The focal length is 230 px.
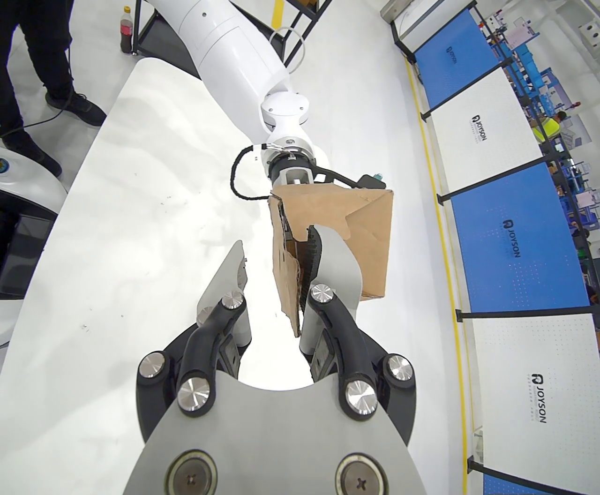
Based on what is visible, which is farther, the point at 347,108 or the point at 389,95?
the point at 389,95

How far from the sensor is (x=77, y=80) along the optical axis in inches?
40.31

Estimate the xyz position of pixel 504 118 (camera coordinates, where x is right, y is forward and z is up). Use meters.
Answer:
(2.501, 2.295, 1.388)

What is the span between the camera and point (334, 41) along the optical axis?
2.348 meters

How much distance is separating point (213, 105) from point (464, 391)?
3064 mm

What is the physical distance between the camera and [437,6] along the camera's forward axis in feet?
8.926

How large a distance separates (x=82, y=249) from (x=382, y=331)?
179.8 cm

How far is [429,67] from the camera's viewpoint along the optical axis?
10.311 ft

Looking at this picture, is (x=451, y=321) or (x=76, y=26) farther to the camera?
(x=451, y=321)

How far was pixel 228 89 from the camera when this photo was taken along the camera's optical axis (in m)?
0.310

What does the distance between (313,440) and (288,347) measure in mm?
513

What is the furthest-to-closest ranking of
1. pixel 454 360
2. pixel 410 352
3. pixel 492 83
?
pixel 492 83, pixel 454 360, pixel 410 352

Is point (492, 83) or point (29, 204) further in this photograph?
point (492, 83)

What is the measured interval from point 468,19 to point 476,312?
12.585 ft

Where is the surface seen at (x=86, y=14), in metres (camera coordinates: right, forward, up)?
(-1.051, 1.105, 1.236)

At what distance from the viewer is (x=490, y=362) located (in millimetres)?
2064

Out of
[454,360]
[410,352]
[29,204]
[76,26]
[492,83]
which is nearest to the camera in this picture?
[29,204]

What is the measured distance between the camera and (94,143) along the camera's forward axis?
1.405ft

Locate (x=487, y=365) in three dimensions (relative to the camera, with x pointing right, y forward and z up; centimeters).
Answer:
(204.1, 207.5, -123.1)

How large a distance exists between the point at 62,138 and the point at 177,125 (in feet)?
2.677

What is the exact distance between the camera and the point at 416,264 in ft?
6.924

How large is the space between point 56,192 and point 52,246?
381 mm

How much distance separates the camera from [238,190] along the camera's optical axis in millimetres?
560
